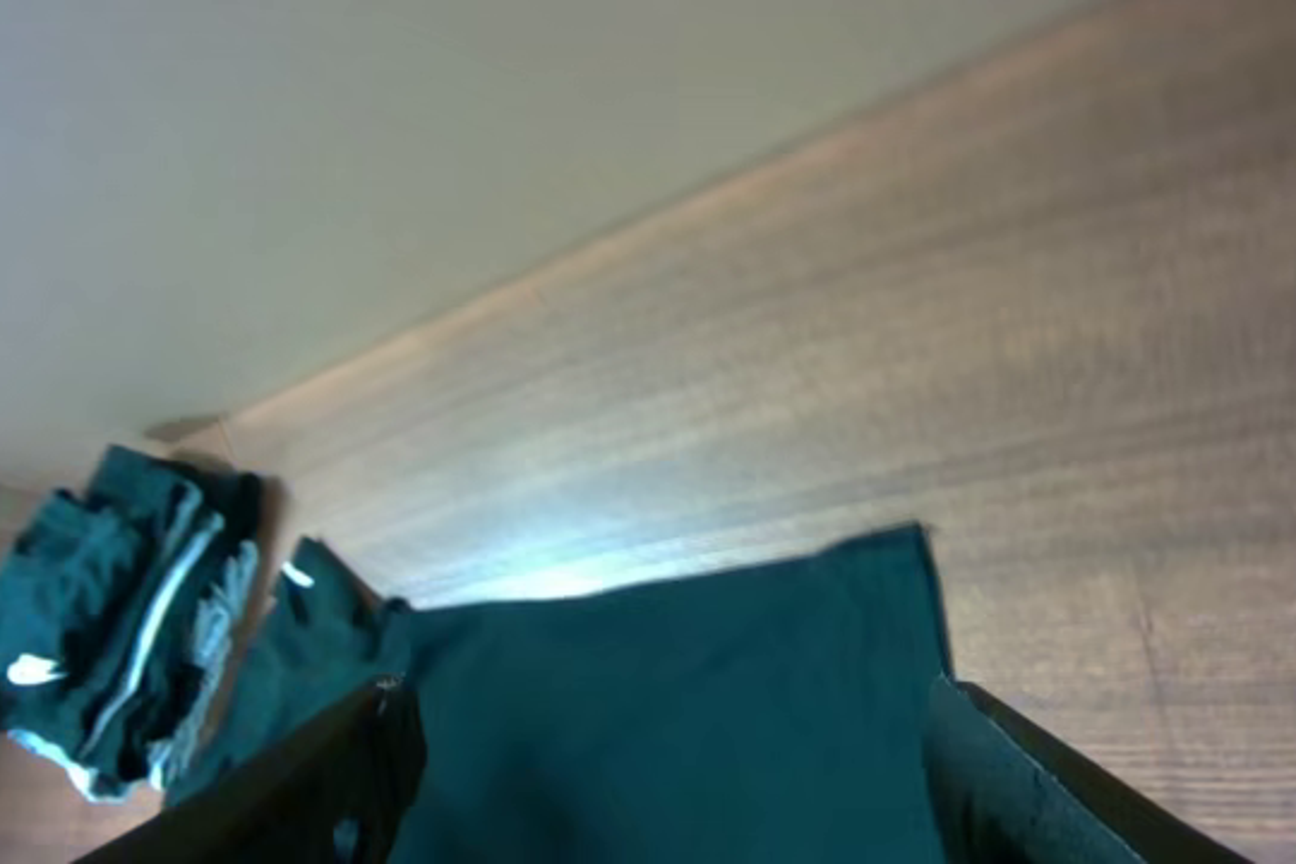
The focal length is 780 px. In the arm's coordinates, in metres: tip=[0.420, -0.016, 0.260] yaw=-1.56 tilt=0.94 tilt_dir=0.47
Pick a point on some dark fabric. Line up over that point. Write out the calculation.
Dark fabric: at (675, 721)
Where the gripper would land: (1020, 736)
Gap right in the image: about -0.165 m
Gap up in the image: about 0.007 m
Image right, in the arm's axes = (cos(yaw), sin(yaw)) = (cos(-1.56), sin(-1.56)) = (0.011, -1.000)
Image up, in the arm's axes = (-sin(yaw), cos(yaw)) = (1.000, 0.011)
Move = gap right * image right + gap up * image up = -0.165 * (0.011, -1.000) + 0.007 * (1.000, 0.011) = (0.005, 0.165) m
Target = tip + move = (0.420, -0.016) + (0.005, 0.165) = (0.425, 0.149) m
Distance to move = sqrt(0.005^2 + 0.165^2) = 0.165 m
Already lined up (within 0.02 m)? 0.165 >= 0.02, so no
